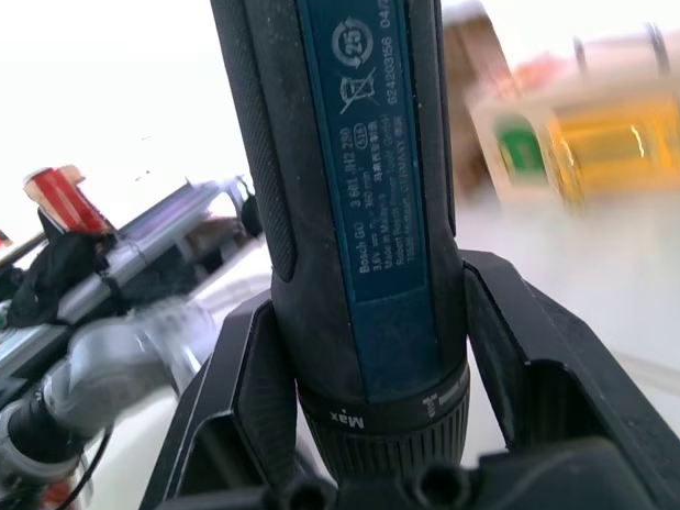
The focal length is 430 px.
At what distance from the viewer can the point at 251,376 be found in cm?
6.7

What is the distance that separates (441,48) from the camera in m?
0.064

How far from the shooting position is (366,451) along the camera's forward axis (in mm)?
84

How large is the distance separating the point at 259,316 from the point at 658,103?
15.77 inches

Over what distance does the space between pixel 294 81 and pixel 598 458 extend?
2.34 inches

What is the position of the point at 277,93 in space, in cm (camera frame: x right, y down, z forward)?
(-0.9, -2.3, 6.1)

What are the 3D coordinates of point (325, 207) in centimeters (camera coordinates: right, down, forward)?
(-0.2, -0.7, 6.5)

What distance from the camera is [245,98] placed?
6.4 centimetres

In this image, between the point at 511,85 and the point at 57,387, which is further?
the point at 511,85

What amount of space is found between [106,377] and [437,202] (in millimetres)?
282

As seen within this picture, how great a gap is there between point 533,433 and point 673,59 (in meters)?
0.386

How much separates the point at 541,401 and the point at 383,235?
0.109 feet

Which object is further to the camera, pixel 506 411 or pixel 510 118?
pixel 510 118

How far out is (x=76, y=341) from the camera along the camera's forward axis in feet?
0.999

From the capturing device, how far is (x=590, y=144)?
0.393 meters

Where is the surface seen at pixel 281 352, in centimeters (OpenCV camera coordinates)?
(-1.1, 1.9, 8.4)

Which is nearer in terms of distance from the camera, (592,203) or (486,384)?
(486,384)

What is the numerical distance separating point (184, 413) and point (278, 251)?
0.029m

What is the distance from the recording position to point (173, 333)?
297 millimetres

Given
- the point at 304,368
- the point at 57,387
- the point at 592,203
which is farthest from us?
the point at 592,203

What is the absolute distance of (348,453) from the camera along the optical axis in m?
0.086

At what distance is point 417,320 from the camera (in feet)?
0.247

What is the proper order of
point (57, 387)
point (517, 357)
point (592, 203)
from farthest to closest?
point (592, 203) > point (57, 387) > point (517, 357)
